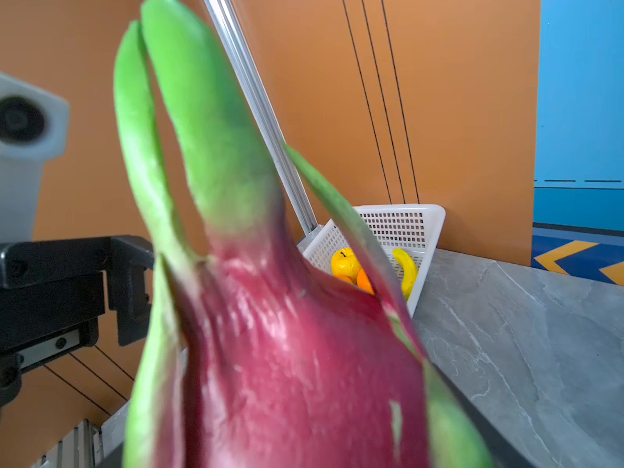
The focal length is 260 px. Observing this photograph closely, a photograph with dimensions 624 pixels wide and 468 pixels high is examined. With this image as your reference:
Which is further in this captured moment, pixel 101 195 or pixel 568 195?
pixel 101 195

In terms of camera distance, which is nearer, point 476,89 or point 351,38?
point 476,89

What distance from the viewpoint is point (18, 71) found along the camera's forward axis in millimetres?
463

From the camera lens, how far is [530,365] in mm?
361

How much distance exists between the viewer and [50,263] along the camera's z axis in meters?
0.146

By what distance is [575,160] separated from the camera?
37.1 centimetres

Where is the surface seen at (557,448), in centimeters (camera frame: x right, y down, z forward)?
(27.3, 22.2, 29.1)

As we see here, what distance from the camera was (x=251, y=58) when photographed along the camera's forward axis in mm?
698

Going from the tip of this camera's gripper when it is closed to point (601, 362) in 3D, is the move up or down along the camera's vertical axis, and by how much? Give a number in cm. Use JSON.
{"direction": "down", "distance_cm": 10.6}

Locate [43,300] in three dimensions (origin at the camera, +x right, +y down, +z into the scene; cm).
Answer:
(-14.8, 3.4, 14.8)

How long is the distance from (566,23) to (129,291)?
52.8 centimetres

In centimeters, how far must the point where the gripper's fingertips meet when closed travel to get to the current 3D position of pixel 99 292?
16.9

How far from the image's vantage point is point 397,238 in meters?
0.630

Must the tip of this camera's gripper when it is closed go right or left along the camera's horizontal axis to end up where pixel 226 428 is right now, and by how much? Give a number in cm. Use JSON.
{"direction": "left", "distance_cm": 1.9}

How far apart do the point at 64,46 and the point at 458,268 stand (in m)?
0.864

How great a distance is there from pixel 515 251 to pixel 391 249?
24.6 cm

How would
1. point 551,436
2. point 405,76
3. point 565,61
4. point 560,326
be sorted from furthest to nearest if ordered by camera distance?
point 405,76, point 560,326, point 565,61, point 551,436

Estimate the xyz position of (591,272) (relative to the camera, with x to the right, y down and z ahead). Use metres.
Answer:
(0.471, 0.060, 0.433)

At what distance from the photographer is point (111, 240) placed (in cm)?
18.0

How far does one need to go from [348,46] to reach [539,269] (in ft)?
1.739

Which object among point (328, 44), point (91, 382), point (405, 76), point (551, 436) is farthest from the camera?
point (91, 382)

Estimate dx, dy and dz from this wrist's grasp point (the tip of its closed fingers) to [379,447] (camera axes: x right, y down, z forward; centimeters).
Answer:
(1.1, -0.9, -4.3)

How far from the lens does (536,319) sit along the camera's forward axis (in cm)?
40.3

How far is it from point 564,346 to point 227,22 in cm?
89.5

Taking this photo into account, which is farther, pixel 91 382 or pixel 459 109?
pixel 91 382

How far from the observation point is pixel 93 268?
0.168 m
